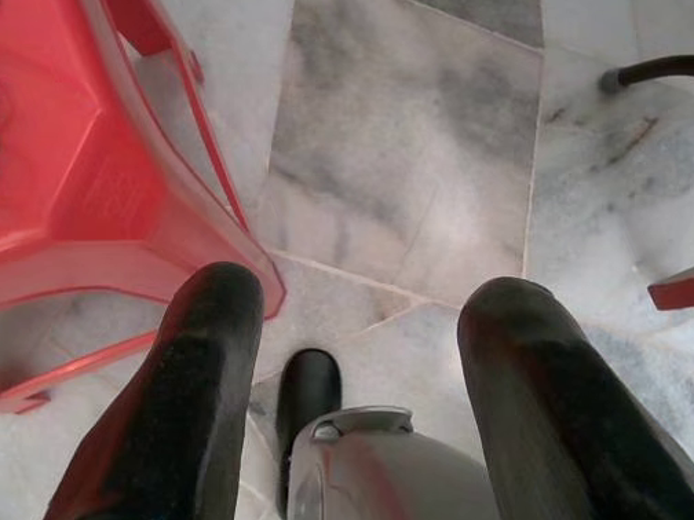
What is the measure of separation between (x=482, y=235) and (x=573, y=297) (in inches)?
5.23

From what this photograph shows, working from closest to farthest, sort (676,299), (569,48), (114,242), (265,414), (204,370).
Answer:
(204,370)
(114,242)
(676,299)
(265,414)
(569,48)

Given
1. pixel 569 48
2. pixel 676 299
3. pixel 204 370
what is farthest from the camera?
pixel 569 48

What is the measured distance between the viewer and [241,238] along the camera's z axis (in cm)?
41.6

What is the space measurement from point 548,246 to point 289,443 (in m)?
0.387

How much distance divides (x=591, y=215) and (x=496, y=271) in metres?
0.141

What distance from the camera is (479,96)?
0.707 metres

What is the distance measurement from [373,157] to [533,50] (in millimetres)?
248

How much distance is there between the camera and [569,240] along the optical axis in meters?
0.695

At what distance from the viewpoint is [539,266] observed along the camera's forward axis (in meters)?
0.687

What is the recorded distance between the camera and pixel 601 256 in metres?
0.697

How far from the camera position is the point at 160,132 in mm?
279

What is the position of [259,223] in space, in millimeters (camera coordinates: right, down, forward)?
(-104, -42, 660)

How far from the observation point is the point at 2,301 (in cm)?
23.8

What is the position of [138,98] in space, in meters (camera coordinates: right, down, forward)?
(-0.096, -0.074, 0.255)

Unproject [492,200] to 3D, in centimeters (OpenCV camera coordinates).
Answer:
(17.5, -7.2, 69.2)

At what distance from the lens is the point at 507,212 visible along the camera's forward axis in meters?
0.692

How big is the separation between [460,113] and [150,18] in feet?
1.232

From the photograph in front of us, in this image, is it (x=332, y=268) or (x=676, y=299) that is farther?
(x=332, y=268)

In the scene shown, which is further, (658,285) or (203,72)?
(203,72)

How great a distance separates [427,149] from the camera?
0.692 m

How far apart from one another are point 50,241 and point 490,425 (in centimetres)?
17.7

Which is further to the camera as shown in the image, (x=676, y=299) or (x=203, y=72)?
(x=203, y=72)
